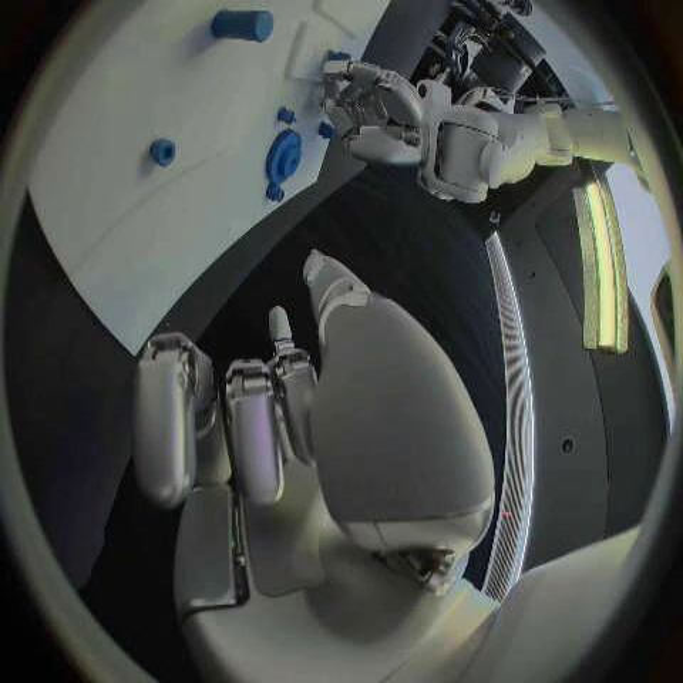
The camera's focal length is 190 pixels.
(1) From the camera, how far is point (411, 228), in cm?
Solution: Approximately 128.1 centimeters
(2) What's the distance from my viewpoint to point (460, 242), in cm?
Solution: Approximately 156.8 centimeters
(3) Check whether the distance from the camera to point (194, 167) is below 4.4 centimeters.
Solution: No
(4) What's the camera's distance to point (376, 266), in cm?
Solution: Approximately 100.1 centimeters
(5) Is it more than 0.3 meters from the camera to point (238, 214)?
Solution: No
